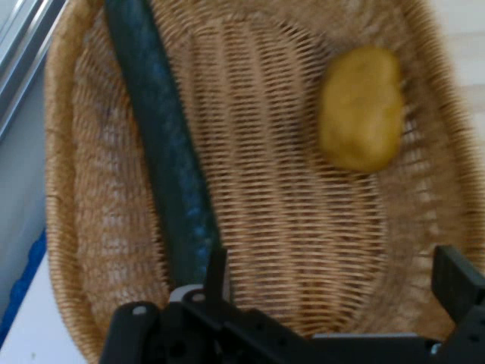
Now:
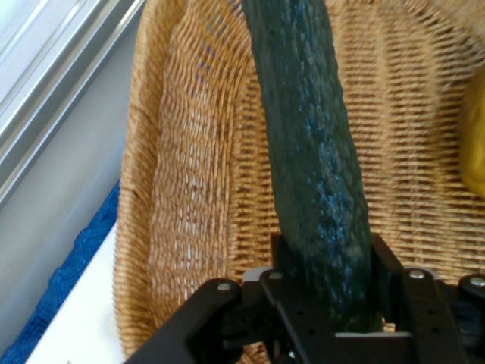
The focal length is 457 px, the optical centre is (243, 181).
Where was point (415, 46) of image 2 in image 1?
[282, 53]
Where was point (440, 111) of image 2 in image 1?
[307, 103]
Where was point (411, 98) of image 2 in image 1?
[282, 95]
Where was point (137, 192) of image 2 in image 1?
[60, 197]
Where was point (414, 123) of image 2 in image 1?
[287, 115]
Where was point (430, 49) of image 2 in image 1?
[293, 54]
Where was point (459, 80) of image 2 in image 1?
[318, 76]
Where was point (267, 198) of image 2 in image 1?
hidden
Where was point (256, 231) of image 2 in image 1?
hidden
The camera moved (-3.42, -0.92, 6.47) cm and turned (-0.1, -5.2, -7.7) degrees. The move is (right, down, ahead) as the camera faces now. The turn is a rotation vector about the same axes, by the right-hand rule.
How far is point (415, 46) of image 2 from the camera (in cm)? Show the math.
Same point in image 1: (282, 53)
Lens distortion: small
With the camera's turn undone = (282, 53) rotated by (0.1, 5.2, 7.7) degrees = (341, 60)
Shift in x = 341 − 415 = -74 px
Pixels from centre = 341 − 243 = 98 px
Depth = (focal length × move right − pixels from centre × move ahead) ÷ shift = (457 × (-3.42) − 98 × 6.47) ÷ (-74) = (-1562.94 − 634.06) ÷ (-74) = -2197 ÷ (-74) = 29.7 cm
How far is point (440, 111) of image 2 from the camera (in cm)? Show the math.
Same point in image 1: (307, 103)
Lens distortion: small
With the camera's turn undone = (307, 103) rotated by (0.1, 5.2, 7.7) degrees = (360, 113)
Shift in x = 360 − 440 = -80 px
Pixels from centre = 360 − 243 = 117 px
Depth = (focal length × move right − pixels from centre × move ahead) ÷ shift = (457 × (-3.42) − 117 × 6.47) ÷ (-80) = (-1562.94 − 756.99) ÷ (-80) = -2319.93 ÷ (-80) = 29.0 cm
